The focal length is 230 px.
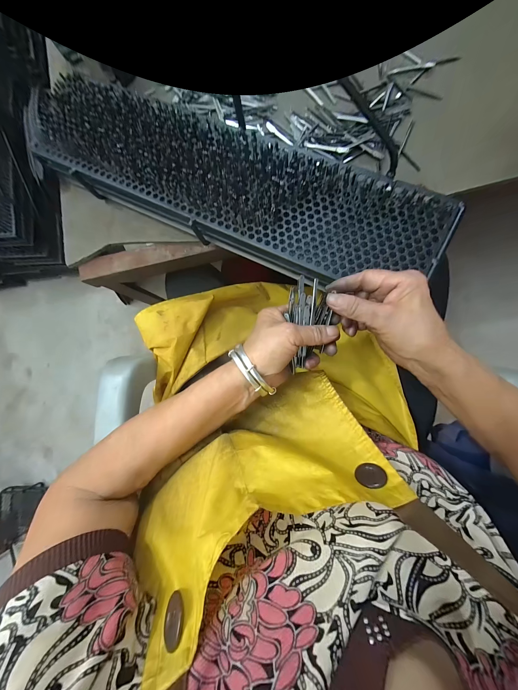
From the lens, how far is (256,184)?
0.948ft

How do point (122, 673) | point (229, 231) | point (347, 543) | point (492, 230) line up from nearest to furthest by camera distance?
point (122, 673)
point (347, 543)
point (229, 231)
point (492, 230)

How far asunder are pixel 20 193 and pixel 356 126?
81.9 cm

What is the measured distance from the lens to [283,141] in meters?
0.354

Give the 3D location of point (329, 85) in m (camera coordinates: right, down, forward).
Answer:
(0.106, -0.391, 0.351)

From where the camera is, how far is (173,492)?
0.762ft

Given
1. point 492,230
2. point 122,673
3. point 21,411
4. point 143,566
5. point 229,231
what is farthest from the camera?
point 21,411

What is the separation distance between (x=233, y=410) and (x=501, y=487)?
1.049ft

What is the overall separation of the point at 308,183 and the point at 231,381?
10.35 inches

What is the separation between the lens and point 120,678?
0.129 m

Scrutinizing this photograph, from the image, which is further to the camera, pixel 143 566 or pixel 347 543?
pixel 143 566

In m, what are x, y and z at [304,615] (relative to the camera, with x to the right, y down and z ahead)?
(0.028, 0.164, 0.141)

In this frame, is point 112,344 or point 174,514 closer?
point 174,514

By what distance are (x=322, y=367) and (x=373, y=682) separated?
26.9cm

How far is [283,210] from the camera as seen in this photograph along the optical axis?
0.978 feet

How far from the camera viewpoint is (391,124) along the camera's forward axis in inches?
13.21

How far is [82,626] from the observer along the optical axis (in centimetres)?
14.1

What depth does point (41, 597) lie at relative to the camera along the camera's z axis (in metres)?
0.147

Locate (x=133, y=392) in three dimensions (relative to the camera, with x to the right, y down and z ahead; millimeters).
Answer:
(-177, 67, 328)

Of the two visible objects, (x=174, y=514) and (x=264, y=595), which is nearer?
(x=264, y=595)

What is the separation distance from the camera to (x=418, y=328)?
193 millimetres

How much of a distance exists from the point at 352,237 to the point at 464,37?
0.352 meters

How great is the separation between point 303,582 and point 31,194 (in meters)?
0.990
